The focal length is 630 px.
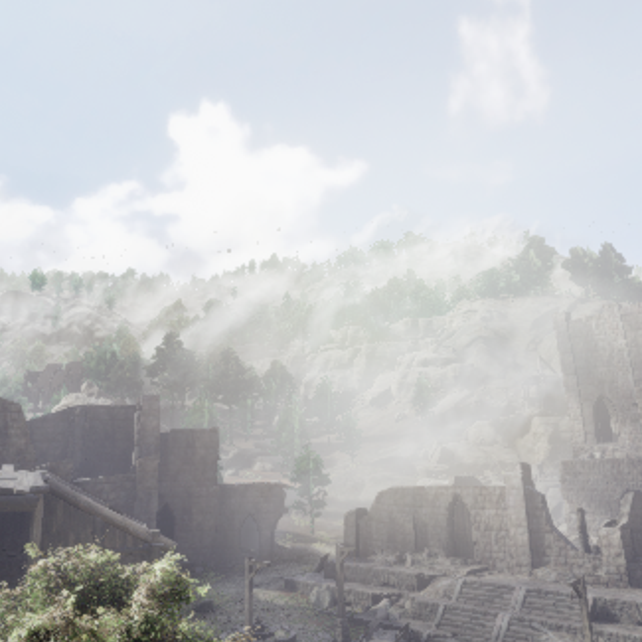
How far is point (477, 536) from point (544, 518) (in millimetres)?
4995

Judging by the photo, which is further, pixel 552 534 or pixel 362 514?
pixel 362 514

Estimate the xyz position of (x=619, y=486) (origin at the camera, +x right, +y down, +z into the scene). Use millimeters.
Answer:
(23627, 12751, 52886)

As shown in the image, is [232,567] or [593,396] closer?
[232,567]

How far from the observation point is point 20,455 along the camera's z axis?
38.4m

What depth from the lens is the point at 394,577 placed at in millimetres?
43318

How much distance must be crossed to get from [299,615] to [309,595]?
163 inches

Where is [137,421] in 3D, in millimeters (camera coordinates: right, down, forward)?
(-12767, 6676, 44942)

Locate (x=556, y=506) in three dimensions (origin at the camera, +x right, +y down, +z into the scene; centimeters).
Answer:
(2247, 1728, 6405)

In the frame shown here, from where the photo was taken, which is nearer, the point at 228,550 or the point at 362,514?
the point at 362,514

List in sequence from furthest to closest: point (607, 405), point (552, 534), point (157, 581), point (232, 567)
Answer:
point (607, 405)
point (232, 567)
point (552, 534)
point (157, 581)

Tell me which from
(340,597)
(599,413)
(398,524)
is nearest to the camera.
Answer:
(340,597)

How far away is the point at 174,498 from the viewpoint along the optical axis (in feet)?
174

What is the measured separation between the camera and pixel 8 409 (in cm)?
3869

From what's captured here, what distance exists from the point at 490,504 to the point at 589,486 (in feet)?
52.8

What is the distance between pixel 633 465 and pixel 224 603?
32.7 meters

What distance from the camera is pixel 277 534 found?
64.6 m

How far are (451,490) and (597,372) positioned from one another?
72.7 ft

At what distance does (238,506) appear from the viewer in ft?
181

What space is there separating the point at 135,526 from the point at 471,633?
1886 cm

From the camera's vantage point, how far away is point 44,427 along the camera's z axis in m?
47.7

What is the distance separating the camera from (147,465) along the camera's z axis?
39735mm

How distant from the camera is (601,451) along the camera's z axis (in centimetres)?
5554
